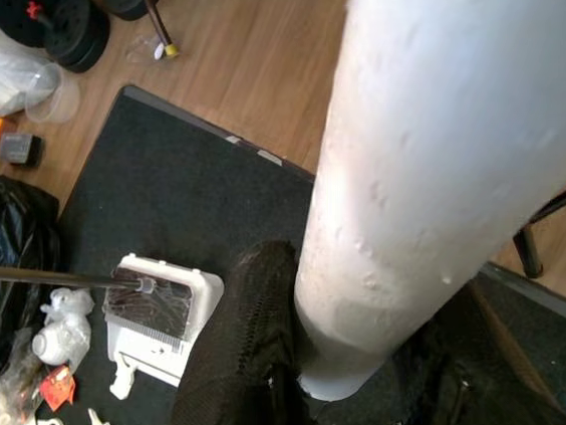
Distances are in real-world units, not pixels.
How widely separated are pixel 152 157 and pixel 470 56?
92.0 centimetres

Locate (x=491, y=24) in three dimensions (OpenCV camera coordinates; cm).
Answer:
(2.6, -2.3, 4.9)

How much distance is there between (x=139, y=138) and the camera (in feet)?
3.07

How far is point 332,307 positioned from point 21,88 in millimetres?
1314

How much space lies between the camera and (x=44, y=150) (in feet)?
3.55

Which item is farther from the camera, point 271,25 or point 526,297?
point 271,25

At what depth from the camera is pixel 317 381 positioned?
8.5 centimetres

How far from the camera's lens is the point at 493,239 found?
0.08 m

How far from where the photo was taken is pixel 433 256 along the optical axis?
7.9 cm

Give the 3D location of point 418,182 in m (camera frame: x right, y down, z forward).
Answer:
(0.023, -0.005, 0.068)

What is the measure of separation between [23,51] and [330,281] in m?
1.33

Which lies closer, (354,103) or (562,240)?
(354,103)

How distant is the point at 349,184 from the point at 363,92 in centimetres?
1.9

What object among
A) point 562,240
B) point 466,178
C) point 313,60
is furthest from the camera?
point 313,60

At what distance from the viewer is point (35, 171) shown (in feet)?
3.54

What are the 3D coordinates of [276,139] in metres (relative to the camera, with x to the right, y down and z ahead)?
(-0.014, -0.147, 0.810)

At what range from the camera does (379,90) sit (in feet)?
0.20

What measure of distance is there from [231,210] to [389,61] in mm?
753

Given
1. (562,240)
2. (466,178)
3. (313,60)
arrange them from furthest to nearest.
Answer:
(313,60) → (562,240) → (466,178)

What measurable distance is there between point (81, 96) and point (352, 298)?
1.17 meters

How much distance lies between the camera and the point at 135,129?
946 millimetres

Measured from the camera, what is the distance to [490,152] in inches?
2.36

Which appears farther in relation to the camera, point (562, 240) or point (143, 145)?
point (143, 145)
